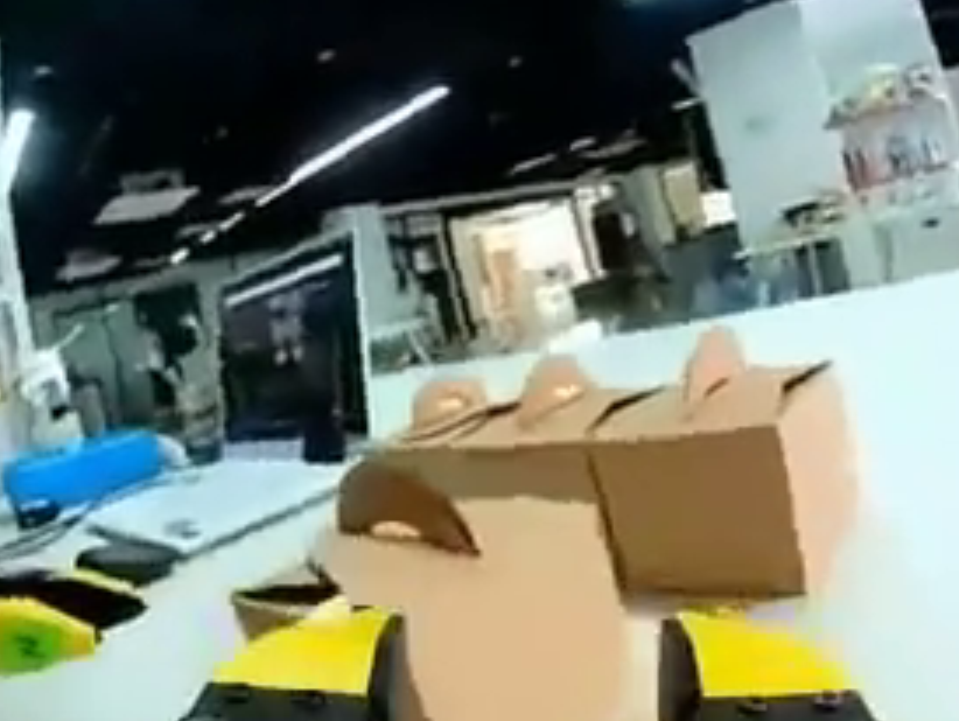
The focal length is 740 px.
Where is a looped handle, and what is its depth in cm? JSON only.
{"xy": [379, 495], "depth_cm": 24.0}
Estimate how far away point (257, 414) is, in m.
0.886
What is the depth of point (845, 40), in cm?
386.9
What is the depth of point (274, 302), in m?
0.879
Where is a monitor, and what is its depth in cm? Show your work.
Pixel: (292, 330)
Endpoints: (287, 256), (297, 445)
Apparent size = sqrt((297 - 287)^2 + (445 - 256)^2) = 189 px
True size ≈ 22.8 cm
Distance = focal length * true size / apparent size = 740 * 22.8 / 189 = 89.3 cm
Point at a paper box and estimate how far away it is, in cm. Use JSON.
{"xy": [502, 586], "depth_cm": 20.9}
